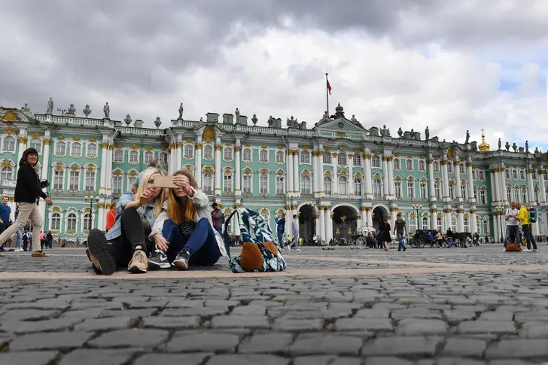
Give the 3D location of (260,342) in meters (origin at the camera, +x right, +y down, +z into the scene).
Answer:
(-0.07, 0.77, 2.19)

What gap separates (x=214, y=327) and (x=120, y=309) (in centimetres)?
91

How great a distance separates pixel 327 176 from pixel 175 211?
4276cm

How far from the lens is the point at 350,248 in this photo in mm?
30703

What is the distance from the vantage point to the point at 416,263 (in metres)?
9.09

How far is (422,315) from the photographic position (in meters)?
2.88

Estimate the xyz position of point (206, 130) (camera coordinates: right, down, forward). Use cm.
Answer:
(-663, -511, 4497)

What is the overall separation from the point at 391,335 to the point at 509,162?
63643 millimetres

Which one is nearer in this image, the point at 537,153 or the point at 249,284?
the point at 249,284

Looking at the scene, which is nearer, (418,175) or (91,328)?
(91,328)

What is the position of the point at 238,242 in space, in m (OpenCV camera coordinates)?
(-3.18, 5.35, 40.59)

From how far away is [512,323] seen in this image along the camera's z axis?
266 cm

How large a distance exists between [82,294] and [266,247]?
2.82 metres

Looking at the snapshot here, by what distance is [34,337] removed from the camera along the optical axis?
2295 mm

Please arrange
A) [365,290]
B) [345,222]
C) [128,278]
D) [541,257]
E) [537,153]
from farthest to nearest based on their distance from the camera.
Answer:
[537,153] > [345,222] > [541,257] > [128,278] > [365,290]

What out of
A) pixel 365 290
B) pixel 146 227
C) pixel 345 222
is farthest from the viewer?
pixel 345 222

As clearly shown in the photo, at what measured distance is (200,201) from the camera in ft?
19.5

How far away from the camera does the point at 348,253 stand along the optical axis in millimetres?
18344

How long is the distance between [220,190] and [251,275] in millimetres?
39523

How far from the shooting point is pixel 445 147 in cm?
5338

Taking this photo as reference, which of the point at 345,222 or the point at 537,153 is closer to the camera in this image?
the point at 345,222

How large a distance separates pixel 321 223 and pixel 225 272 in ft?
134

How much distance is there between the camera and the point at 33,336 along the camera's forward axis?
2312 mm
